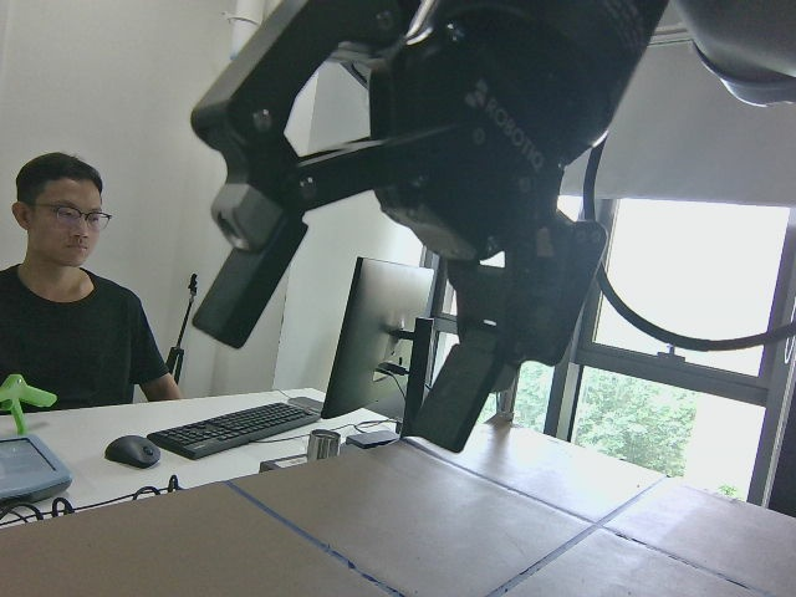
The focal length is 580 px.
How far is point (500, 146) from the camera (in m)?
0.239
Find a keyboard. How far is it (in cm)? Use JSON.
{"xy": [203, 438], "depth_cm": 122.9}
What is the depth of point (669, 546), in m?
0.842
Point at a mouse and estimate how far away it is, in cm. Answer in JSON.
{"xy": [133, 450], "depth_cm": 108.7}
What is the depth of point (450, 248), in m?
0.257
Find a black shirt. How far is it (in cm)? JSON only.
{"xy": [87, 348], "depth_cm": 145.5}
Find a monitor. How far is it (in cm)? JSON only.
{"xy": [379, 367], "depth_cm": 127.6}
